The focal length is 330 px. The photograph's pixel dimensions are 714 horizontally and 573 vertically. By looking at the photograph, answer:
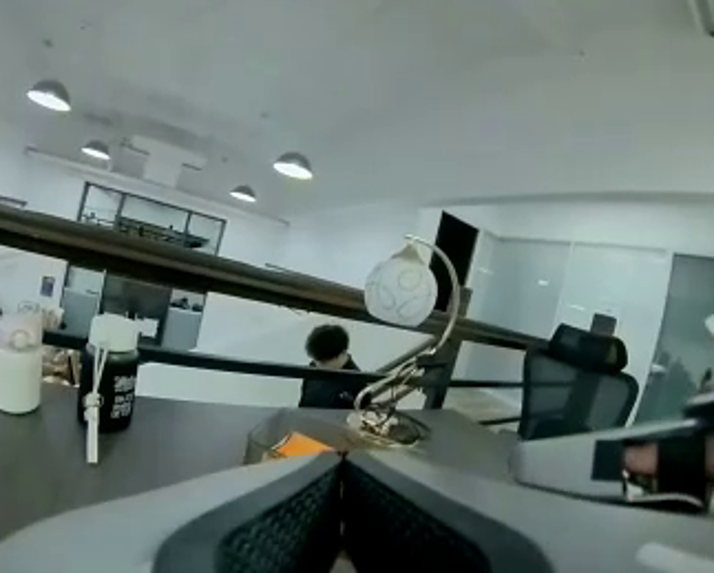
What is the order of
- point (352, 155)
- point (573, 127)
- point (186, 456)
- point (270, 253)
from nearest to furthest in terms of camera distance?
point (186, 456) < point (573, 127) < point (352, 155) < point (270, 253)

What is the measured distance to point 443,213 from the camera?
4.442m

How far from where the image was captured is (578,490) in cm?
12.4

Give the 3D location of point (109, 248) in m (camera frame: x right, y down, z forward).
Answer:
(-0.470, -0.073, 0.546)

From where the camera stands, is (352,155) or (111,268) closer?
(111,268)

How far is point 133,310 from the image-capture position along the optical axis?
18.892ft

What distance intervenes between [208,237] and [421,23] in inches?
201.09

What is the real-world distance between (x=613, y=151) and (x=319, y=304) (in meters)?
2.596

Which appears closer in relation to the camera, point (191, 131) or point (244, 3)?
point (244, 3)

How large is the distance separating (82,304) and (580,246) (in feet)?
27.031

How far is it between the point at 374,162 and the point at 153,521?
4.401m

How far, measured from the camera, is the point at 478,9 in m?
2.335

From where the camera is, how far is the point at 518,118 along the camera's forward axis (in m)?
2.731

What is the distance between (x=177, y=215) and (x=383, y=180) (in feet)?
13.546

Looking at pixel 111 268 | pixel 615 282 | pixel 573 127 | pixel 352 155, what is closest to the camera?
pixel 111 268

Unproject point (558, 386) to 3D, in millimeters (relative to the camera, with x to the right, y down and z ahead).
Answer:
(864, 424, 1283)

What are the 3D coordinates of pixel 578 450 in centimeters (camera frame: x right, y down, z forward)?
(10.4, 7.6, 13.1)

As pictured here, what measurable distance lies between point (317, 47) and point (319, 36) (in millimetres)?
157

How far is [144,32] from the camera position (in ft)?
9.172

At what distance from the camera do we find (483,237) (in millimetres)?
5018

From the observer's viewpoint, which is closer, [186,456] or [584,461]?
[584,461]

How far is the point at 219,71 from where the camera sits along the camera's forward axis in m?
3.489

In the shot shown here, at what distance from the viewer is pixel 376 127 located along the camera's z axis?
4173mm
